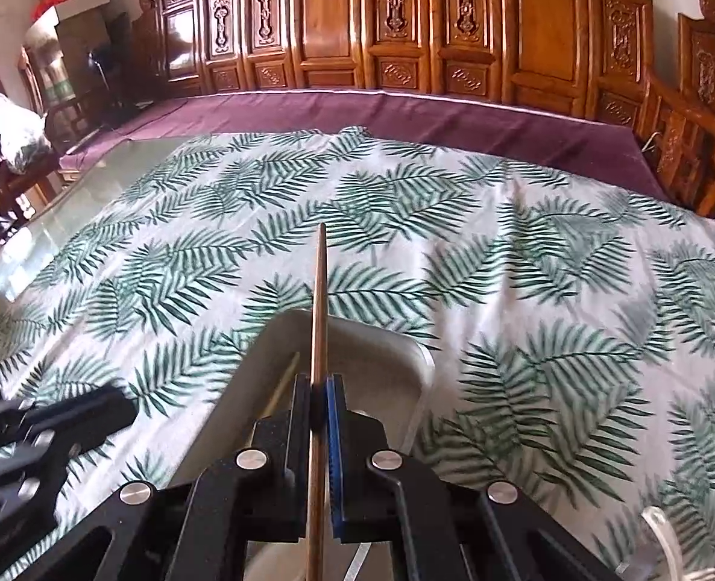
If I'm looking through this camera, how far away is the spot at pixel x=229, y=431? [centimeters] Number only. 23
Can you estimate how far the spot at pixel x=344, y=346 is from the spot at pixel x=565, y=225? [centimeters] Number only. 31
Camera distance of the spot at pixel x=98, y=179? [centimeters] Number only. 61
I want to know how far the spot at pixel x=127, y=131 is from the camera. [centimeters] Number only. 112
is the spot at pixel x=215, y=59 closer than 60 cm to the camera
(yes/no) No.
